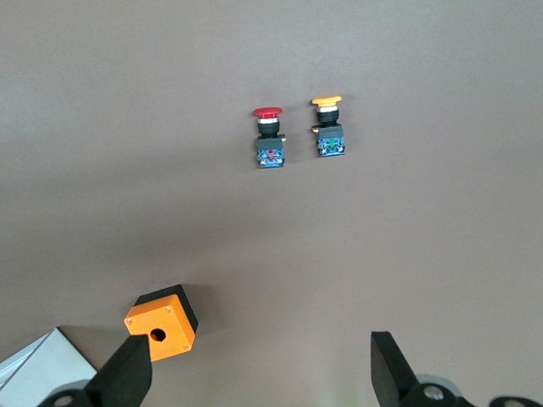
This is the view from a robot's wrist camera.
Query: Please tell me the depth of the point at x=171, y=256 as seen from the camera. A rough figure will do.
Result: 22 inches
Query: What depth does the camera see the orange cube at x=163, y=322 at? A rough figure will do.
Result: 21 inches
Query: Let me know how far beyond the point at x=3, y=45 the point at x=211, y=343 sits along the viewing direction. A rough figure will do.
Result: 5 inches
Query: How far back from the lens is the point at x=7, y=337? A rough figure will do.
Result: 24 inches
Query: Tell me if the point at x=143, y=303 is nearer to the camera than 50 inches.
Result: yes
